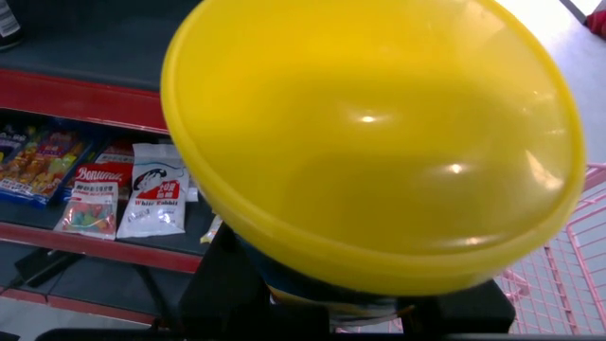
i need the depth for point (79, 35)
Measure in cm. Estimated at 35.4cm.
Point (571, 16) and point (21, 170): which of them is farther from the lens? point (571, 16)
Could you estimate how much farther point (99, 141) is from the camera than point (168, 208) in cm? Around 10.5cm deeper.
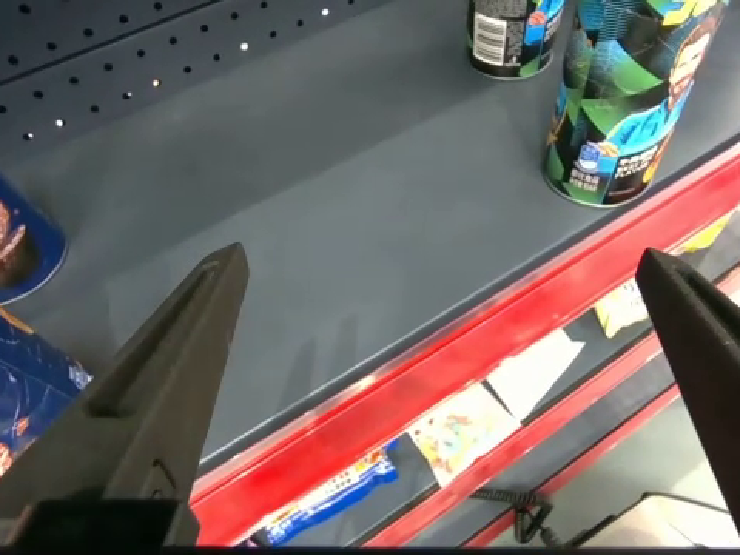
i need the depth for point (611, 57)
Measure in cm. Estimated at 22.4cm.
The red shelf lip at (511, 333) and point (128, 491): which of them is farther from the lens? the red shelf lip at (511, 333)
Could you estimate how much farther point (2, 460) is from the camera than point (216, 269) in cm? Around 7.6cm deeper.
